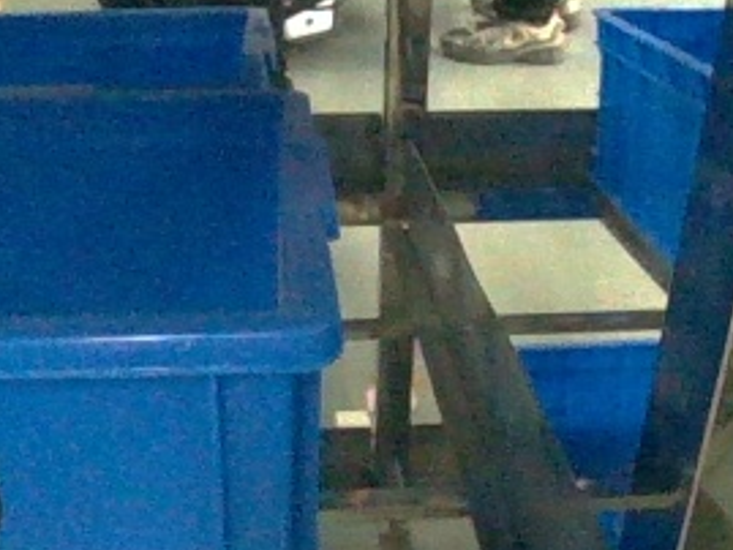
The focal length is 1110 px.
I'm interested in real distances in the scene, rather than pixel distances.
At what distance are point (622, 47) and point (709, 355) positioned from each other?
30.03 inches

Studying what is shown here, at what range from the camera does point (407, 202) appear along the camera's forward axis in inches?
40.05

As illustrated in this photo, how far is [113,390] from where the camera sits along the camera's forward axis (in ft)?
1.159

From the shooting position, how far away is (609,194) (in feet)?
3.476

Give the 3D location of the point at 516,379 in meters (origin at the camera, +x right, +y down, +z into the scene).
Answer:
(0.085, 0.059, 0.634)

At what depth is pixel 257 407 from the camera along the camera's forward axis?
366 millimetres

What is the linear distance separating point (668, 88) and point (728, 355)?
0.663 m

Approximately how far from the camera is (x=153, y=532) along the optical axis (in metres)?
0.382

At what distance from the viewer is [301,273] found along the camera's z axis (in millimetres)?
398

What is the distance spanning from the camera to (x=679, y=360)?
285mm

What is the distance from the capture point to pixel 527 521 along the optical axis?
56.0cm

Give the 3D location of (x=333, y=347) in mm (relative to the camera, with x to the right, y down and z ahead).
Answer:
(-11, 23, 355)

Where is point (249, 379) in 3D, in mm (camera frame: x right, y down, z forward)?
(-38, 34, 360)

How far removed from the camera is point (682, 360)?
11.12 inches
